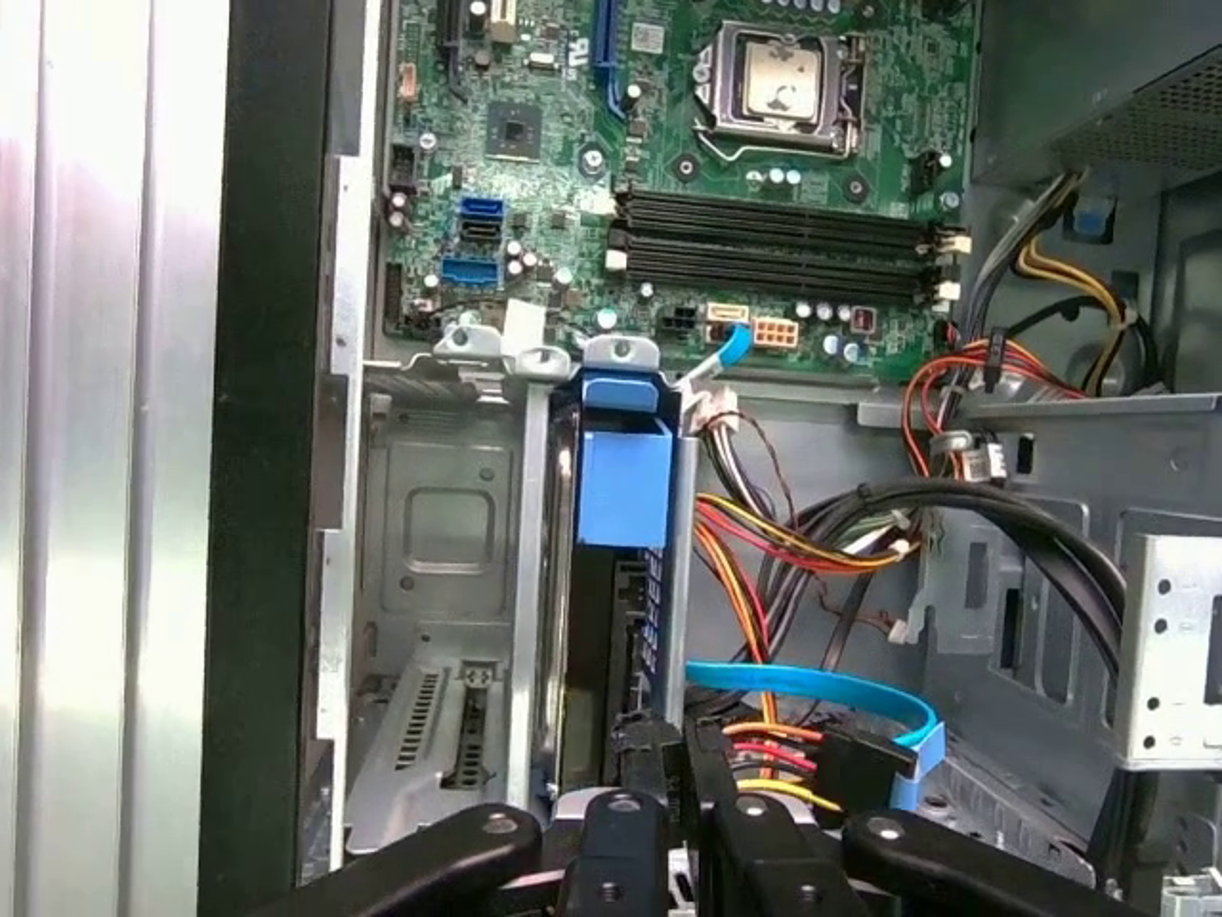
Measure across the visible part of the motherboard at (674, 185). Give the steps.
True size ≈ 24.8 cm
Edge pixels: (384, 179), (960, 191)
Size in the image = √((960 - 384)² + (191 - 179)²) = 576 px
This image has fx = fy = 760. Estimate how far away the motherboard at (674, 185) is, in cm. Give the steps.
Depth = focal length · true size / size in the image = 760 · 24.8 / 576 = 32.7 cm
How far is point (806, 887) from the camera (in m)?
0.089
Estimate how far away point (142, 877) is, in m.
0.318
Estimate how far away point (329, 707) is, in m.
0.159
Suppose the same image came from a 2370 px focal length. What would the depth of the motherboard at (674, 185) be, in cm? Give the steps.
Depth = focal length · true size / size in the image = 2370 · 24.8 / 576 = 102.0 cm
